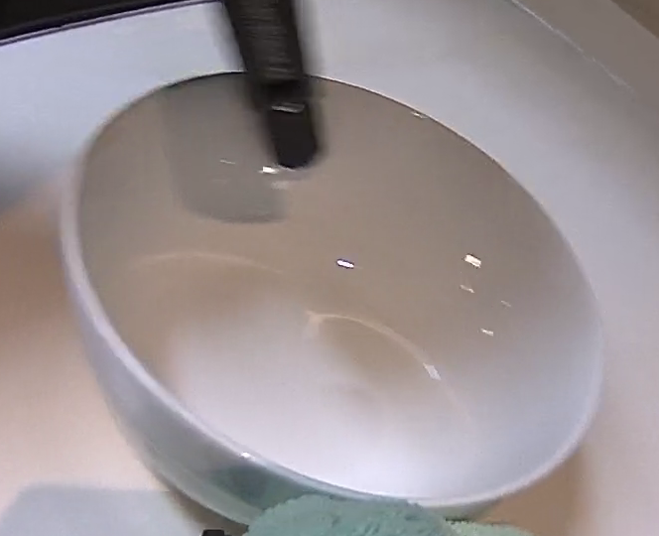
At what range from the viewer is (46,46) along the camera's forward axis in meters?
0.271

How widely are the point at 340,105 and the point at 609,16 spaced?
40.6 centimetres

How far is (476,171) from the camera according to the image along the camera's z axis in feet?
0.672

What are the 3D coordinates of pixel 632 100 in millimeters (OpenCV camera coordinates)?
(266, -155, 499)

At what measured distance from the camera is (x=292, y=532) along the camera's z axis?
0.094 metres

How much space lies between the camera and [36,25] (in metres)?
0.275

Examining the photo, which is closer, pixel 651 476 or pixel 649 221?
pixel 651 476

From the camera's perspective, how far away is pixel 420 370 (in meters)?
0.201

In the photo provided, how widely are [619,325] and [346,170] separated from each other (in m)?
0.162

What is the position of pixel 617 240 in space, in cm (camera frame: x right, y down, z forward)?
(16.9, -2.1, 34.3)

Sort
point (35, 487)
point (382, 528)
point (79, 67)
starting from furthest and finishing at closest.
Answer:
1. point (79, 67)
2. point (35, 487)
3. point (382, 528)

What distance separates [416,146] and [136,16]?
0.648ft

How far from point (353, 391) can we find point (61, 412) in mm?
87

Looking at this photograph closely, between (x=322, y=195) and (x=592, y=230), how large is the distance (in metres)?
0.196

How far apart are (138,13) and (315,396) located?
0.246m

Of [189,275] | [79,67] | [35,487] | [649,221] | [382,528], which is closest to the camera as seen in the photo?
[382,528]

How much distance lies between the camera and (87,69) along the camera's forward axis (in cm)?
26.7

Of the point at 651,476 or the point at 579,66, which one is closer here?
the point at 651,476

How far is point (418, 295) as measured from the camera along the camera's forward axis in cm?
20.9

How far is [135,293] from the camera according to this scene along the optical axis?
0.583ft

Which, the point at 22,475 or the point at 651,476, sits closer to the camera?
the point at 22,475

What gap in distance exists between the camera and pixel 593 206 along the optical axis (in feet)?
1.183

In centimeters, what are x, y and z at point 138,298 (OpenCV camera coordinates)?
(-5.6, 0.8, 17.8)
